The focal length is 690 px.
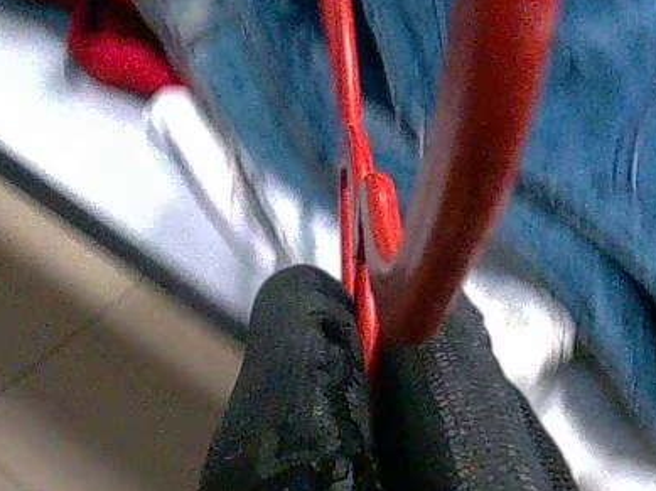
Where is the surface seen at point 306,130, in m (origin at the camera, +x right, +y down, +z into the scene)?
(-0.008, -0.044, 0.260)

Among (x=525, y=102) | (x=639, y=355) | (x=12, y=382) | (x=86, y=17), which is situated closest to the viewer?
(x=525, y=102)

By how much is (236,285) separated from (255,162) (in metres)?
0.049

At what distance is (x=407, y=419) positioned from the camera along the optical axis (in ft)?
0.207

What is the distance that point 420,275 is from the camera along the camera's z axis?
0.058 meters

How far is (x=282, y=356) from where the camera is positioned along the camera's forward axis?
0.067 meters

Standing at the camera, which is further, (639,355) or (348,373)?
(639,355)

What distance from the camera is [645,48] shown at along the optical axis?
0.317 m

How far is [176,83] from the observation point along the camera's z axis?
0.957 ft

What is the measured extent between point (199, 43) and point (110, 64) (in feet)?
0.129

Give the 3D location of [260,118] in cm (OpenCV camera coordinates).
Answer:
(-2.7, -5.0, 26.8)

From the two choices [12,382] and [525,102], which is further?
[12,382]

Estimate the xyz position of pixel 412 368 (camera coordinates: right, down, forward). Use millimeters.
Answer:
(8, 12, 66)

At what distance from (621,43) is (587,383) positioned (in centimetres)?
16.8

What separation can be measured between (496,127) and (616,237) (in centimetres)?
18.8

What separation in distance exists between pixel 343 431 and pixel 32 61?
0.272 meters

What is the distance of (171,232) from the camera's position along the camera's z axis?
0.246 metres

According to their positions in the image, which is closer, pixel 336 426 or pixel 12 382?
pixel 336 426

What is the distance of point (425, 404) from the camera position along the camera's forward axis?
0.206 ft

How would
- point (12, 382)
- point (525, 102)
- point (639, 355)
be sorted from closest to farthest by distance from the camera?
point (525, 102)
point (639, 355)
point (12, 382)

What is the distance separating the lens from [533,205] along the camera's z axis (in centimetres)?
23.5

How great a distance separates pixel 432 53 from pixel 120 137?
0.133 meters

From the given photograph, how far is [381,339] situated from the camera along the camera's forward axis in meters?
0.071
